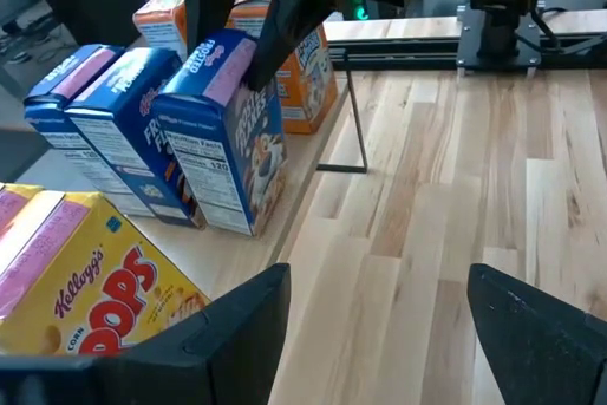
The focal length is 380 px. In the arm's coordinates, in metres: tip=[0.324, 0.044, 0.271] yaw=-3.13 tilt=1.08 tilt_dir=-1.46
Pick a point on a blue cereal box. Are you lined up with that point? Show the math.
Blue cereal box: pixel (220, 118)
Where the gripper would land if lowered straight down: below the picture
Offset right in the picture ≈ -0.080 m
Offset up in the picture ≈ 0.112 m
Picture right, in the arm's axes = (cos(yaw), sin(yaw)) = (cos(-3.13), sin(-3.13)) = (-1.000, -0.012)
Picture up, in the arm's axes = (-sin(yaw), cos(yaw)) = (0.012, -1.000)
Move = offset right × picture right + offset up × picture up = -0.080 × (-1.000, -0.012) + 0.112 × (0.012, -1.000) = (0.081, -0.111) m
Target = tip + move = (0.324, 0.044) + (0.081, -0.111) = (0.405, -0.067) m
Length of the move = √(0.081² + (-0.111)²) = 0.137 m
Lined up (within 0.02 m)? 0.137 ≥ 0.02, so no
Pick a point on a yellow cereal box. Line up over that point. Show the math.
Yellow cereal box: pixel (89, 293)
Where the gripper would land if lowered straight down: below the picture
Offset right in the picture ≈ -0.140 m
Offset up in the picture ≈ 0.032 m
Picture right, in the arm's axes = (cos(yaw), sin(yaw)) = (cos(-3.13), sin(-3.13)) = (-1.000, -0.012)
Picture up, in the arm's axes = (-sin(yaw), cos(yaw)) = (0.012, -1.000)
Move = offset right × picture right + offset up × picture up = -0.140 × (-1.000, -0.012) + 0.032 × (0.012, -1.000) = (0.140, -0.030) m
Target = tip + move = (0.324, 0.044) + (0.140, -0.030) = (0.464, 0.014) m
Length of the move = √(0.140² + (-0.030)²) = 0.143 m
Lined up already (within 0.02 m)? 0.143 ≥ 0.02, so no
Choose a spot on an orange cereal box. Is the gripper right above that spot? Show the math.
Orange cereal box: pixel (306, 80)
Where the gripper would land if lowered straight down: below the picture
Offset right in the picture ≈ -0.062 m
Offset up in the picture ≈ 0.254 m
Picture right, in the arm's axes = (cos(yaw), sin(yaw)) = (cos(-3.13), sin(-3.13)) = (-1.000, -0.012)
Picture up, in the arm's axes = (-sin(yaw), cos(yaw)) = (0.012, -1.000)
Move = offset right × picture right + offset up × picture up = -0.062 × (-1.000, -0.012) + 0.254 × (0.012, -1.000) = (0.065, -0.253) m
Target = tip + move = (0.324, 0.044) + (0.065, -0.253) = (0.389, -0.209) m
Length of the move = √(0.065² + (-0.253)²) = 0.261 m
Lined up (within 0.02 m)? 0.261 ≥ 0.02, so no
